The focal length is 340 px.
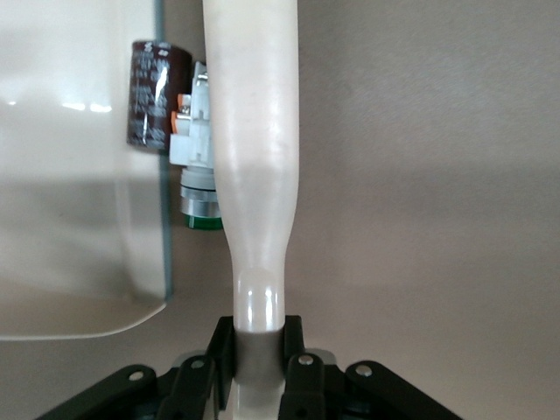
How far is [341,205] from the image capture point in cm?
20.1

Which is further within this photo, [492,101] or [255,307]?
[492,101]

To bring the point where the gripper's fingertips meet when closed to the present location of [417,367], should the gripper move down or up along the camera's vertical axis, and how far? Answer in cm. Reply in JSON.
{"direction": "down", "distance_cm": 4.3}

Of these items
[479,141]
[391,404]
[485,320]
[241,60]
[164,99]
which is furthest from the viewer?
[485,320]

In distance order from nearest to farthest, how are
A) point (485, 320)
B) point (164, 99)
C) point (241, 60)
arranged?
point (241, 60), point (164, 99), point (485, 320)

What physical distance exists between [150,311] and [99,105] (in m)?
0.126

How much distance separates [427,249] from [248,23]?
0.522 ft

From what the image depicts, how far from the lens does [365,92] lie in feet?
0.618

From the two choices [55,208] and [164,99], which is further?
[55,208]

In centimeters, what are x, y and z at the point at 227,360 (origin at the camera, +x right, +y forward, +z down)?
(-2.1, 13.1, 5.8)

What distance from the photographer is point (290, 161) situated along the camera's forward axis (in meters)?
0.144

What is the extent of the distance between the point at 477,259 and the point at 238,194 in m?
0.156

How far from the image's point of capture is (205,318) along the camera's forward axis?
0.717 ft

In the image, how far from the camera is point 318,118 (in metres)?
0.192

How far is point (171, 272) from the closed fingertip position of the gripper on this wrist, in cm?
7.9

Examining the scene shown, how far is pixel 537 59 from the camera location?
0.599ft

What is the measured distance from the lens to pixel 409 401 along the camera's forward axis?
94 mm

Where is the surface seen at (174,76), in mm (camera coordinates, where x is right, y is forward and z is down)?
(-54, 169, -68)

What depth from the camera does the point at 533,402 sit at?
0.737ft

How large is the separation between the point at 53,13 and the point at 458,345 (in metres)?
0.309

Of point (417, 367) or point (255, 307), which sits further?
point (417, 367)

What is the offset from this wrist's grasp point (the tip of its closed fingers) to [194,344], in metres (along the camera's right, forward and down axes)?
(-0.047, 0.059, 0.028)

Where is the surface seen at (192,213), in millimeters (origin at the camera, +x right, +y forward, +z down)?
(-49, 185, 1)

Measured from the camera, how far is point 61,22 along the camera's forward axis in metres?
0.182

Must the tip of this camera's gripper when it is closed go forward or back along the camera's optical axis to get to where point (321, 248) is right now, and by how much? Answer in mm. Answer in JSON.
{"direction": "forward", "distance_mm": 43}

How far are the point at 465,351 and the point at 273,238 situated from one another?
0.539 feet

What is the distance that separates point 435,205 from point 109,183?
193mm
